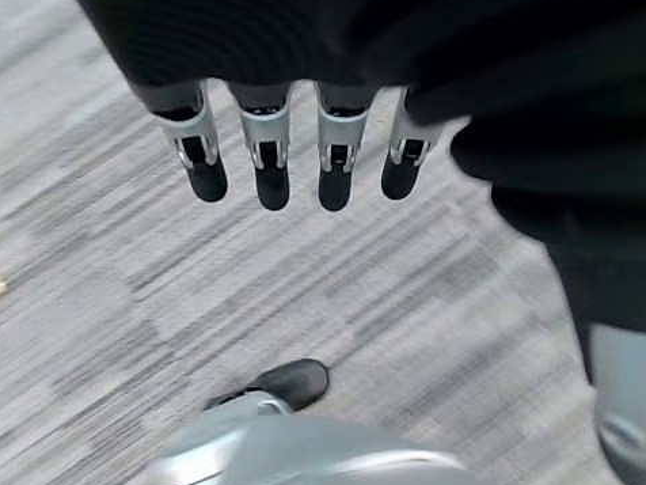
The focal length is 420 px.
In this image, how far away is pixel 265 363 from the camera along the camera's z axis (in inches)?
23.12

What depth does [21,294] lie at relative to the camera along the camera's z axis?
638mm

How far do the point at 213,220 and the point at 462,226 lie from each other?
36.7cm

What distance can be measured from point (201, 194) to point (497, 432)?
0.538 meters

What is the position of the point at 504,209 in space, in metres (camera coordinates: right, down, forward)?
(0.032, -0.006, 0.077)

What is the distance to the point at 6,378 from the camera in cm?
60.4

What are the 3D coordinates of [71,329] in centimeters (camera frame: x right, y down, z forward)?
(-36.6, 12.7, 61.7)

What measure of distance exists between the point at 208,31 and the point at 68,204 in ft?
2.336

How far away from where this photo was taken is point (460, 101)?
60 mm

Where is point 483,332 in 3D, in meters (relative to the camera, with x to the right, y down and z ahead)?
(0.226, 0.126, 0.584)

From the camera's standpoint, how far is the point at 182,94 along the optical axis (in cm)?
10.6

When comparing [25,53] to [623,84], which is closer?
[623,84]

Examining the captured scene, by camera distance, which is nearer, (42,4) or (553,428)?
(553,428)

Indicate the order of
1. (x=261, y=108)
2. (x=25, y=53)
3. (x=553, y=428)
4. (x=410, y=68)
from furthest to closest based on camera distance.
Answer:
(x=25, y=53) > (x=553, y=428) > (x=261, y=108) > (x=410, y=68)

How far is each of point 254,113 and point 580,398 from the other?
606 mm

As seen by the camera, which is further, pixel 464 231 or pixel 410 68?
pixel 464 231

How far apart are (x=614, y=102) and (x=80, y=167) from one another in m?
0.755

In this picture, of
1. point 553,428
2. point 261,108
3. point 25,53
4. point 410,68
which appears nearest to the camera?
point 410,68

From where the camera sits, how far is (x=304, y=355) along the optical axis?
58.8cm

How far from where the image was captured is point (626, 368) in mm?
113

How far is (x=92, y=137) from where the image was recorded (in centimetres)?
70.3

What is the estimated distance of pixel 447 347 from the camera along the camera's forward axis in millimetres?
581

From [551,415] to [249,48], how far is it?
638 mm
